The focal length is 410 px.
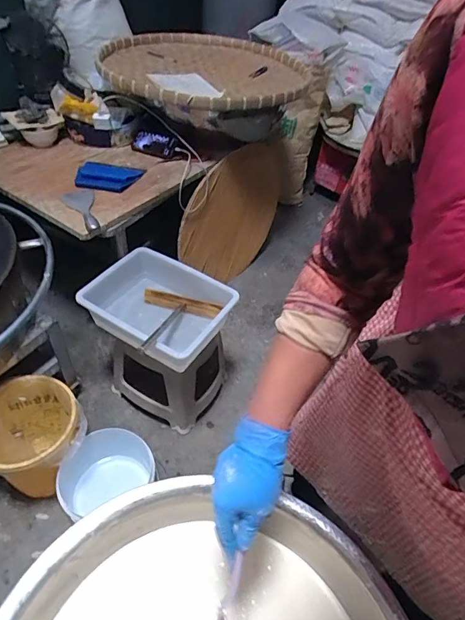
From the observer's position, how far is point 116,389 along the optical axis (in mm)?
1320

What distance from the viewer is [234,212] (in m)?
1.59

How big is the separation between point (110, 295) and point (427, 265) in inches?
40.41

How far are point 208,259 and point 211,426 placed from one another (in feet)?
2.12

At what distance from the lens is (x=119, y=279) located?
1.17 m

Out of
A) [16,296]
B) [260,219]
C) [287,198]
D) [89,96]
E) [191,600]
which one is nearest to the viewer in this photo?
[191,600]

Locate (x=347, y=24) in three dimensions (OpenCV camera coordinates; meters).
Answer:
(0.511, -1.271, 1.822)

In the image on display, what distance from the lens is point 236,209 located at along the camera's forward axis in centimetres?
159.7

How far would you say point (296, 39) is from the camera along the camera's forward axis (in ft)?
5.77

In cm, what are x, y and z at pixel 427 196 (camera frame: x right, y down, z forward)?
(10.7, -6.2, 22.4)

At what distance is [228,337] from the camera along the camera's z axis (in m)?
1.54

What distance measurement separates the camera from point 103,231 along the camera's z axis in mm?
1080

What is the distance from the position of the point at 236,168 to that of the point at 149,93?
40.2 cm

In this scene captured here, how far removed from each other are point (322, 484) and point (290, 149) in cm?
166.7

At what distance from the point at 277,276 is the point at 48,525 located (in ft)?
4.13

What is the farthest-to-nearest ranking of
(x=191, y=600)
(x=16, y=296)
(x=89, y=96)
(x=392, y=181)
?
(x=89, y=96) > (x=16, y=296) > (x=191, y=600) > (x=392, y=181)

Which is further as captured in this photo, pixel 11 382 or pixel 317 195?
pixel 317 195

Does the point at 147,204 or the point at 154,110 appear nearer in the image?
the point at 147,204

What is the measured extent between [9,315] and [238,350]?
78.3 centimetres

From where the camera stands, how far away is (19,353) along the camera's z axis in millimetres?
1047

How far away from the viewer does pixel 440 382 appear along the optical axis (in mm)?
238

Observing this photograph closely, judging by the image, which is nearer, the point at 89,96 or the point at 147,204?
the point at 147,204

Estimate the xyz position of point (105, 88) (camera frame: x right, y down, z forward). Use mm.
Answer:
(-448, -782, 1446)
